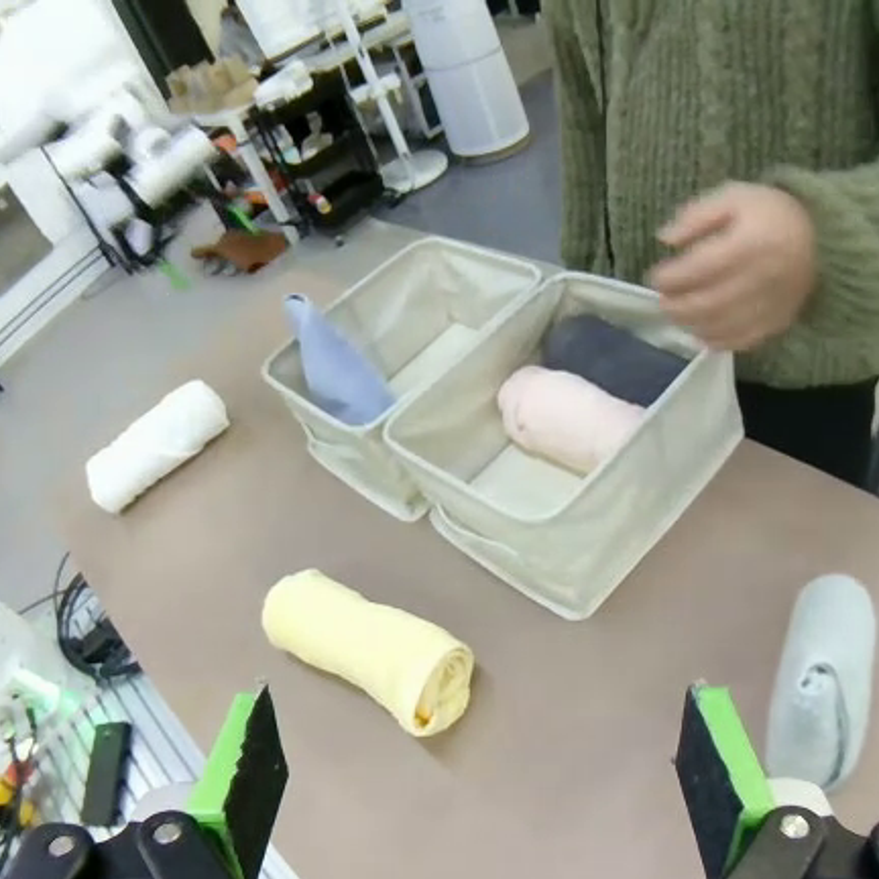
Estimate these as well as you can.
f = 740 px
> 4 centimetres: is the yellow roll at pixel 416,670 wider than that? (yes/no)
Yes.
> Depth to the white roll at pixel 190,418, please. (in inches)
The depth is 37.4 inches.
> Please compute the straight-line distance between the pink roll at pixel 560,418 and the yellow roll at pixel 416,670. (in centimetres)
28.0 centimetres
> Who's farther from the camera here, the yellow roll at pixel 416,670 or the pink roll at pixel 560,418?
I think the pink roll.
